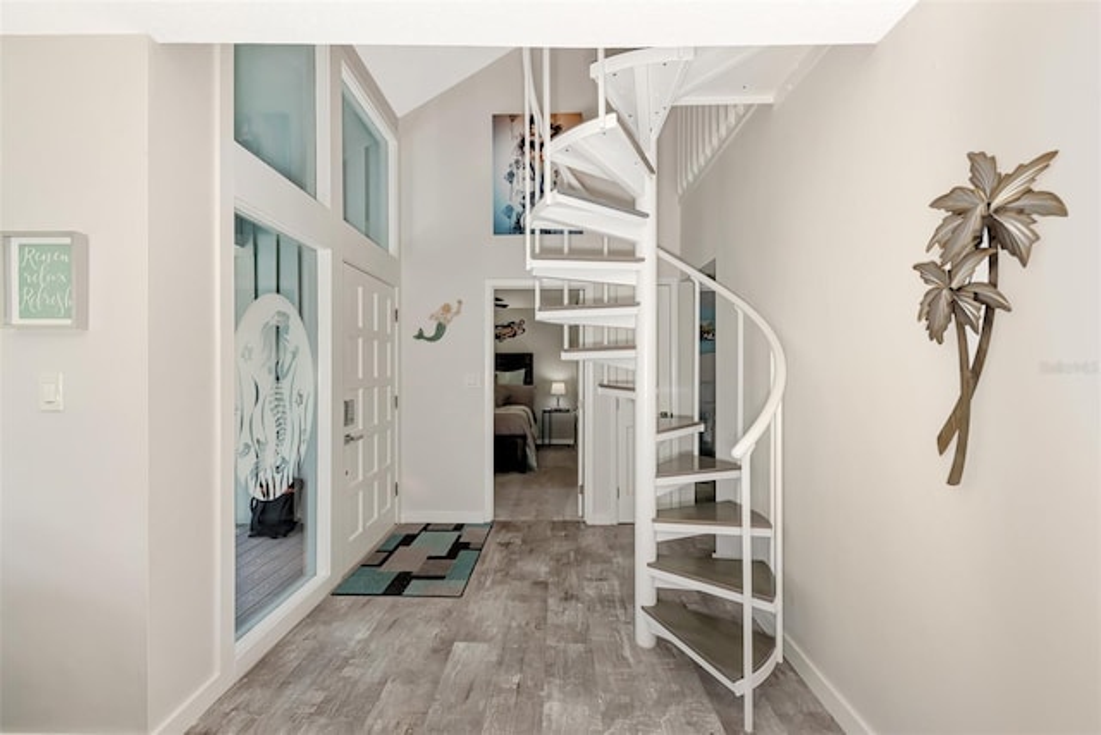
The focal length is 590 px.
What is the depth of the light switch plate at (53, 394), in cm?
189.1
